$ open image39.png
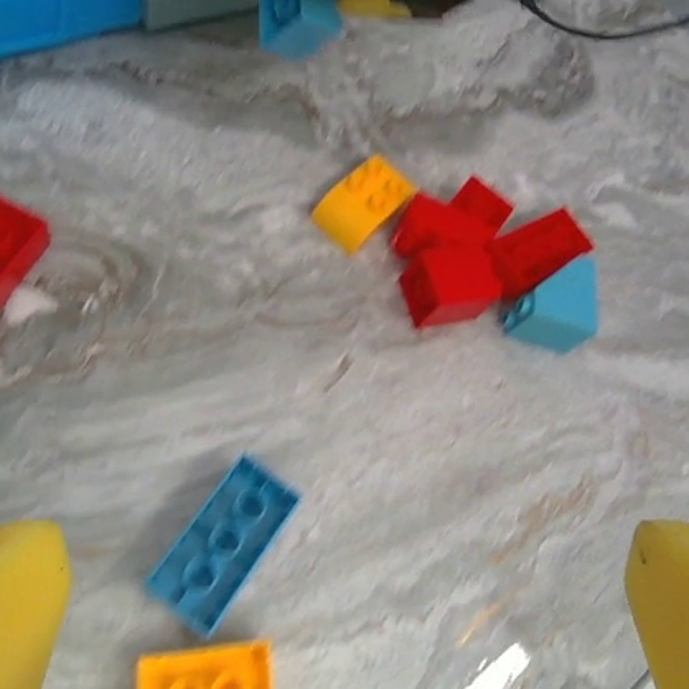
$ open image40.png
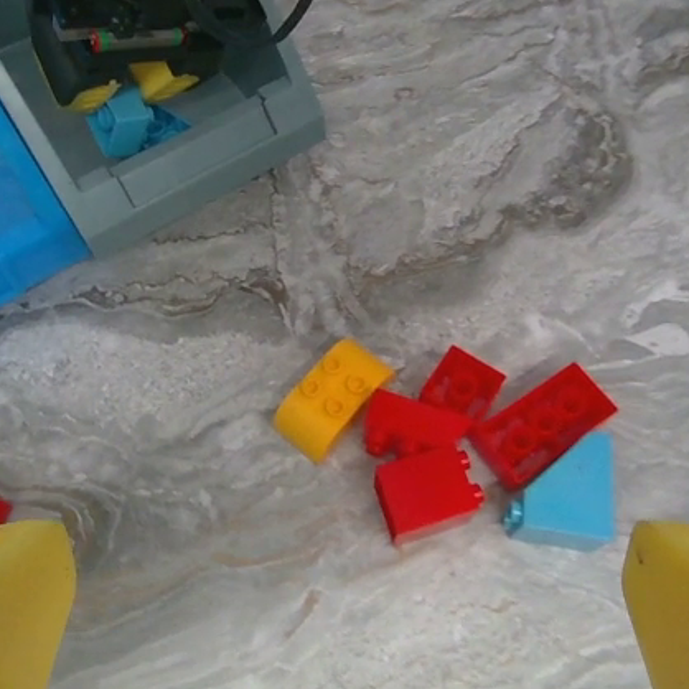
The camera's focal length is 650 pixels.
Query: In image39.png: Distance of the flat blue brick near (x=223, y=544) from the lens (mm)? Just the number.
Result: 255
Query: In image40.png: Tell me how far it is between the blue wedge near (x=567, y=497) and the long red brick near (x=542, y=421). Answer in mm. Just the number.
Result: 39
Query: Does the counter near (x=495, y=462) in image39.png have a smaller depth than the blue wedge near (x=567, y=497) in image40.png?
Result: No.
